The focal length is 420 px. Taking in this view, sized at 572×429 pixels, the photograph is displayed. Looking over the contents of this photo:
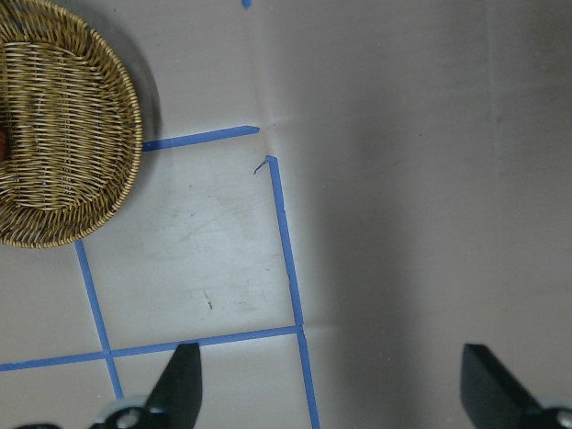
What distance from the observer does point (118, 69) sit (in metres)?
0.42

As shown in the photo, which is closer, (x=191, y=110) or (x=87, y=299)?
(x=191, y=110)

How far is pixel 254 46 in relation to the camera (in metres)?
0.44

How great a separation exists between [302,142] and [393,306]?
215mm

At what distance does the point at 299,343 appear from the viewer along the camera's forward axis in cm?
50.4

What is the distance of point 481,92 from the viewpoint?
443 mm

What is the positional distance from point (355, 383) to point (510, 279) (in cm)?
21.8

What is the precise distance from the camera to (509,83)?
1.445 feet

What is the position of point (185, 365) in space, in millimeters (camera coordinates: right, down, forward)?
(-31, 46, 131)

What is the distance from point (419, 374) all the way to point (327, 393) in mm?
113

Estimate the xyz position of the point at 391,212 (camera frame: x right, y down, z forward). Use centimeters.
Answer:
(11.7, -0.2, 47.0)

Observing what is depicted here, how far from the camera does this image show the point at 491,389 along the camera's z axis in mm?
123

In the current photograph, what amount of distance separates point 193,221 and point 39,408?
316mm

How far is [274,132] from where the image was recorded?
45.7cm

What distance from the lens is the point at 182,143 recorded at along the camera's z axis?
46.2cm

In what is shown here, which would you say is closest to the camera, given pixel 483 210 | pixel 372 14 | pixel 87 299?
pixel 372 14

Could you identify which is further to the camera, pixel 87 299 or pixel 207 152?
pixel 87 299

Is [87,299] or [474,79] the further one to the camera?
[87,299]

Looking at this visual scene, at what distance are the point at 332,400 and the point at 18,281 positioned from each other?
0.40 m

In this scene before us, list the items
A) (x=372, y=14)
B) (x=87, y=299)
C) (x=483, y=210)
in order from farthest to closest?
1. (x=87, y=299)
2. (x=483, y=210)
3. (x=372, y=14)

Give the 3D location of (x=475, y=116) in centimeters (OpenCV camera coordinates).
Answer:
(20.0, -10.4, 44.8)

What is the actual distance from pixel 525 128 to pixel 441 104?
0.09 metres

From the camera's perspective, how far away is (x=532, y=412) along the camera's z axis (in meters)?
0.11
